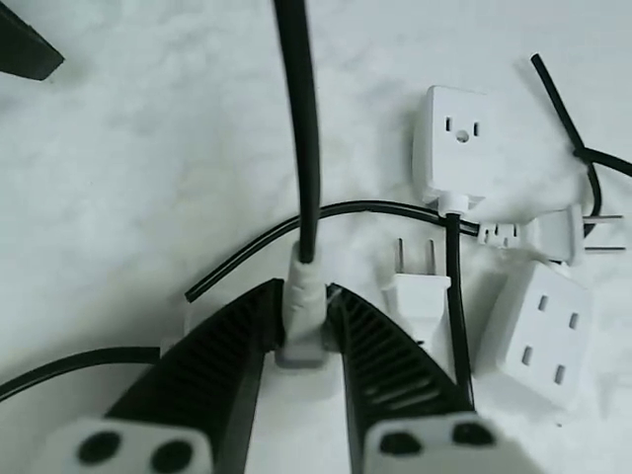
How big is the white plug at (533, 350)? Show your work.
True span ≈ 5.1 cm
Edges: (519, 404), (554, 271)
Apparent span = √((554 - 519)² + (404 - 271)²) = 138 px
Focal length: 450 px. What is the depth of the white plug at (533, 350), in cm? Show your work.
Distance = focal length · true span / apparent span = 450 · 5.1 / 138 = 16.6 cm
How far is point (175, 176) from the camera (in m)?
0.182
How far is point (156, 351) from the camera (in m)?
0.150
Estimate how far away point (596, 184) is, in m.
0.210
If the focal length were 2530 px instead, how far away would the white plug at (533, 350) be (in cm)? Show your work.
Distance = focal length · true span / apparent span = 2530 · 5.1 / 138 = 93.5 cm
